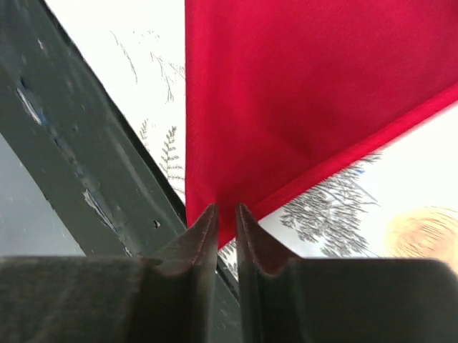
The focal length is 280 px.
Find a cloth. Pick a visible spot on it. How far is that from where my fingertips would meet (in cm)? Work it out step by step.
Where the fingertips would meet: at (226, 210), depth ~ 14.9 cm
Cloth: at (301, 86), depth ~ 12.2 cm
Ahead = object depth - fingertip depth = 12.2 - 14.9 = -2.7 cm
Right of the fingertips ~ 3.3 cm
Down from the fingertips ~ -5.8 cm
Distance = sqrt(ahead**2 + right**2 + down**2) = sqrt((-2.7)**2 + 3.3**2 + (-5.8)**2) = 7.2 cm
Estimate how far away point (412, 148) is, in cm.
11.5
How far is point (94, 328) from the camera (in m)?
0.029
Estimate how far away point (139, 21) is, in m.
0.148
